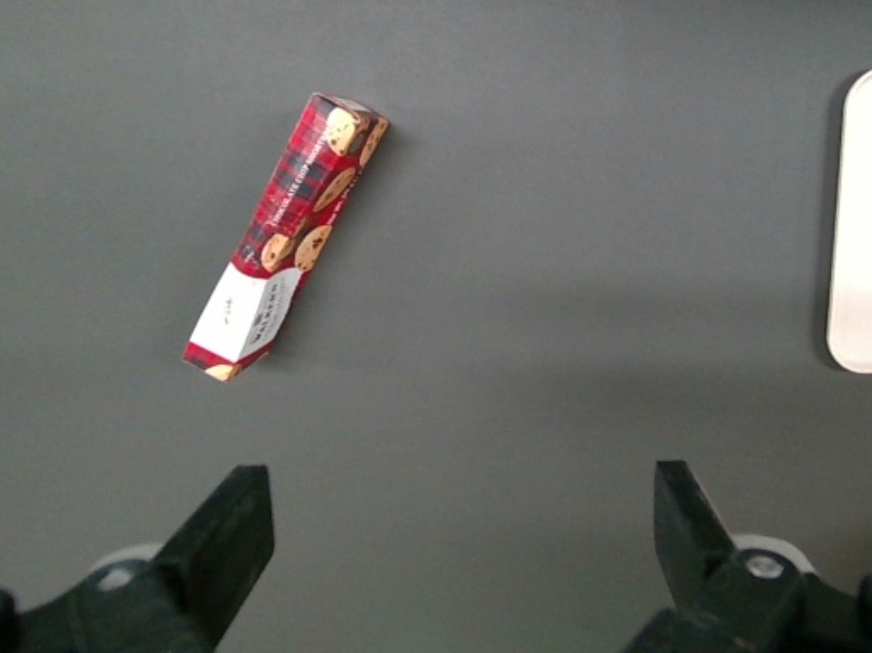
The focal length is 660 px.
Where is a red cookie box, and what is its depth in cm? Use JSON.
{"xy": [338, 134], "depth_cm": 44.4}
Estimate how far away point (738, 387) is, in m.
0.57
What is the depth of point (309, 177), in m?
0.45
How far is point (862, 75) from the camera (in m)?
0.52
